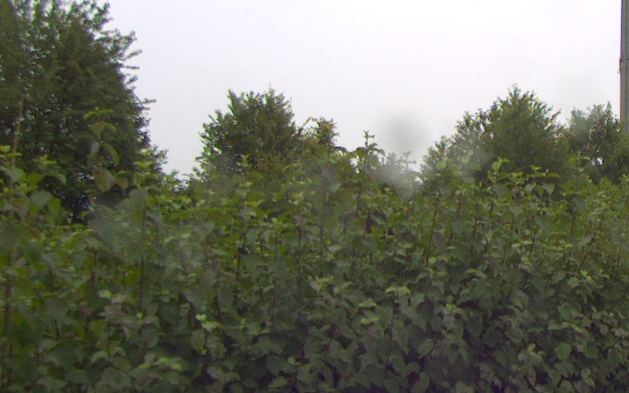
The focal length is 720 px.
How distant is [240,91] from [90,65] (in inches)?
294

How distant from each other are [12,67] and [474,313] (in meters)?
27.2

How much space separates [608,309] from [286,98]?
3207cm

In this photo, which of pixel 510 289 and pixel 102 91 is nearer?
pixel 510 289

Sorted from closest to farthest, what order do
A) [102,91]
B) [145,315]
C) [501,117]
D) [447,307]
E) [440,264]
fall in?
[145,315] → [447,307] → [440,264] → [102,91] → [501,117]

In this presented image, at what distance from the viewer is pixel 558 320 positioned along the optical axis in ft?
8.89

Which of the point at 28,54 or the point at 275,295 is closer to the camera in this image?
the point at 275,295

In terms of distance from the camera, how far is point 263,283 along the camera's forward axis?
7.97 ft

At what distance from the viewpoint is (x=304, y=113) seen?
33.6 meters

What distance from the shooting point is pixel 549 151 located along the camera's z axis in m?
28.6

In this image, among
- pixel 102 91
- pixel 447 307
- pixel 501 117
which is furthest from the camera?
pixel 501 117

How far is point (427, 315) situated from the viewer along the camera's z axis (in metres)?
2.65

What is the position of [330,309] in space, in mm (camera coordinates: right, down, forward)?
(66, 411, 2720)

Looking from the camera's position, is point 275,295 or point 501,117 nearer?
point 275,295

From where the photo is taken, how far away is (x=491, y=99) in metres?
37.8

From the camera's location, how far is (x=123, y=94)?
28682 mm

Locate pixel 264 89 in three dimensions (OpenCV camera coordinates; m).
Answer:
(-2.10, -4.56, 33.32)

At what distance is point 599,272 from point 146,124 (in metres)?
29.5

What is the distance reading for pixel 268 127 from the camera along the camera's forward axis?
107ft

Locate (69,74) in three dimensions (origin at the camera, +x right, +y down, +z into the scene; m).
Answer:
(-8.60, -4.12, 27.84)

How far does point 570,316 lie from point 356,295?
97 centimetres

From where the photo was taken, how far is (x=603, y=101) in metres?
41.6

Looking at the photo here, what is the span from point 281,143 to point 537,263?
2812 cm
